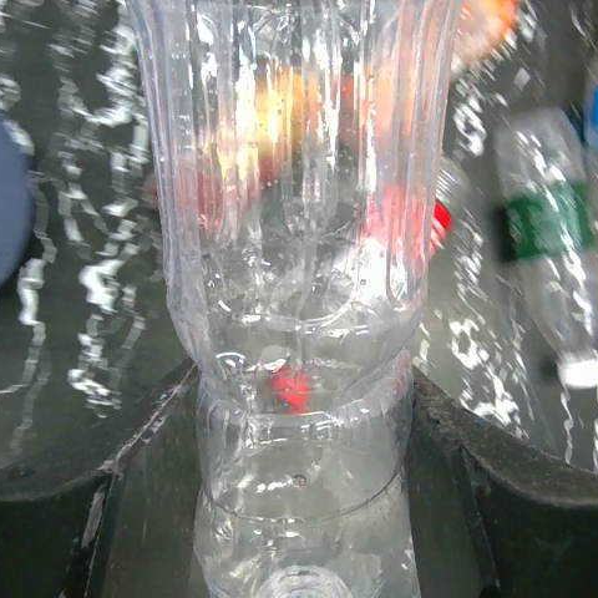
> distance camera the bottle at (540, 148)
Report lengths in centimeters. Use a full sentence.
The bottle at (540, 148) appears at a camera distance of 45 centimeters.
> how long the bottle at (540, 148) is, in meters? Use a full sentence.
The span of the bottle at (540, 148) along its longest direction is 0.23 meters.
